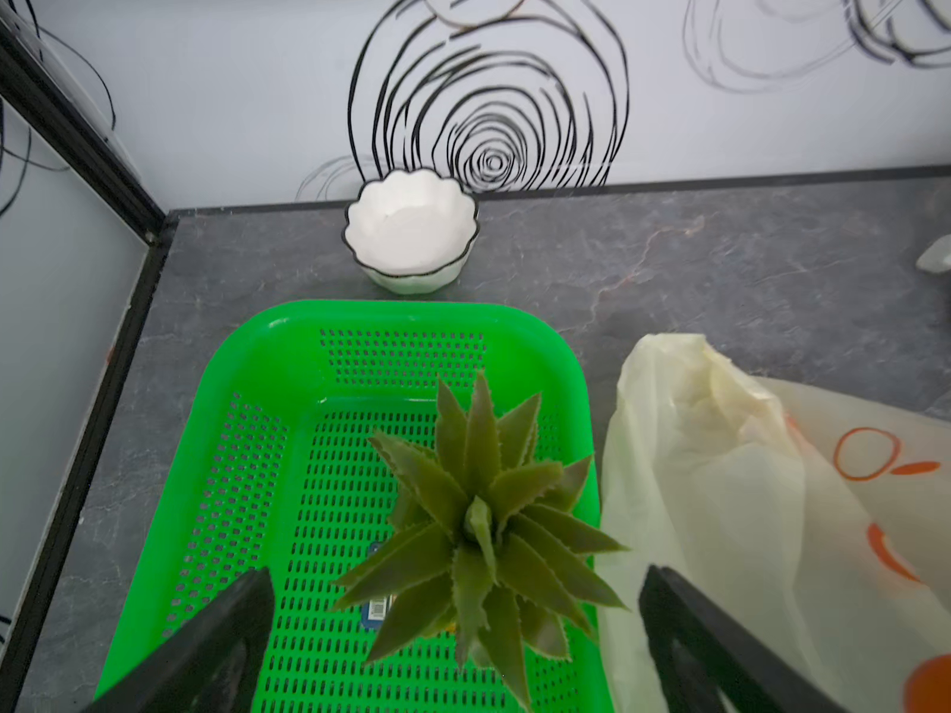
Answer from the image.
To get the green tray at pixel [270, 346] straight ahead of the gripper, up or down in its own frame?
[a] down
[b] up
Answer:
a
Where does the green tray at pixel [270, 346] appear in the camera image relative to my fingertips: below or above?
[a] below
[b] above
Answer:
b
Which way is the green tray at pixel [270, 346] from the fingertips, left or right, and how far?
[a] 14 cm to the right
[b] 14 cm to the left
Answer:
b
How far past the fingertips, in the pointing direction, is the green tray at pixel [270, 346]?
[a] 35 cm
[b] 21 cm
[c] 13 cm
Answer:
b
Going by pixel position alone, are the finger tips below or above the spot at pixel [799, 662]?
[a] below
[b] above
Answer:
b
